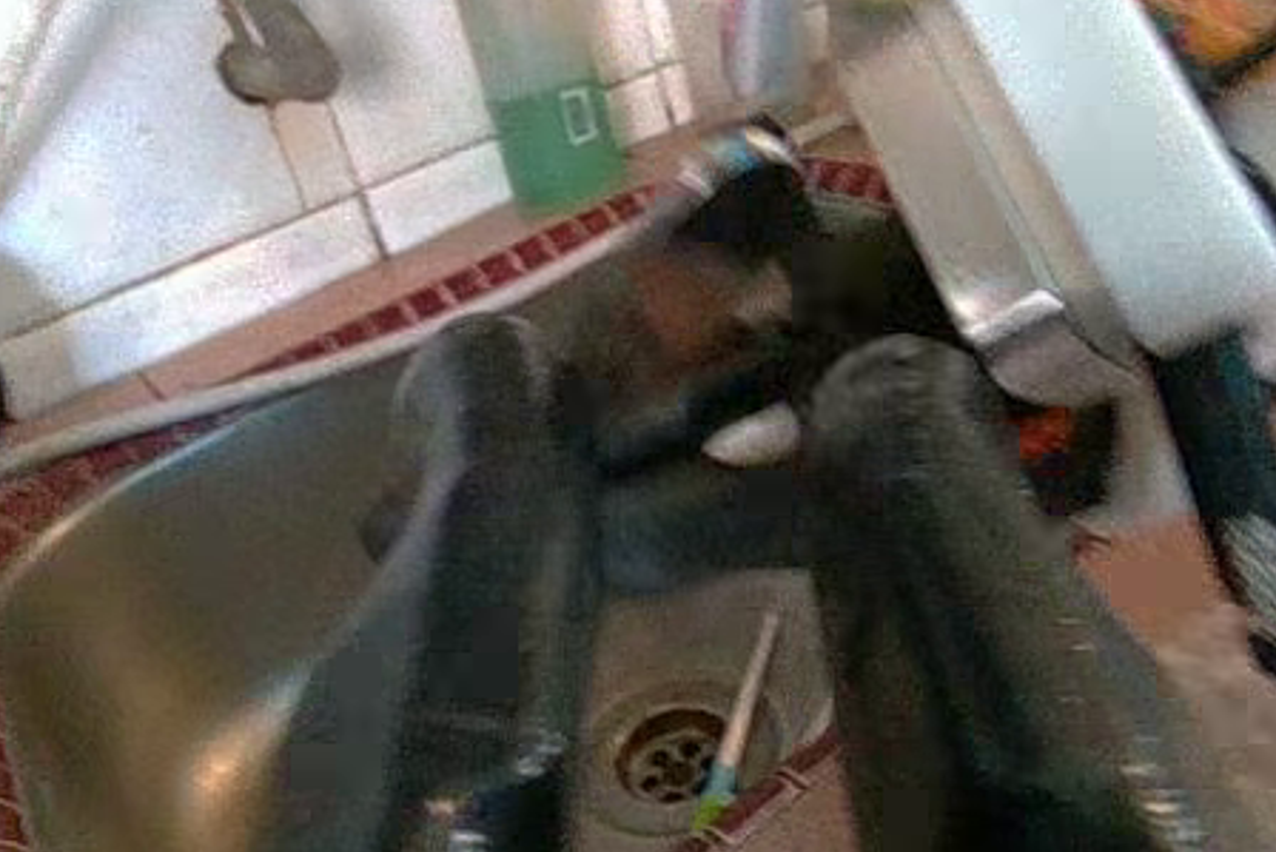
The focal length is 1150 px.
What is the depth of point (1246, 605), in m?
0.13
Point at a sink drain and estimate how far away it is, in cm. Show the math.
Position in the image: (662, 762)
Edges: (628, 739), (706, 766)
Size in the image = √((706 − 628)² + (766 − 739)²) = 83 px
Physical size ≈ 3.5 cm
Distance = focal length × physical size / size in the image = 1150 × 3.5 / 83 = 48.5 cm
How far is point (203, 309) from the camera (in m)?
0.54
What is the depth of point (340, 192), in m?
0.57
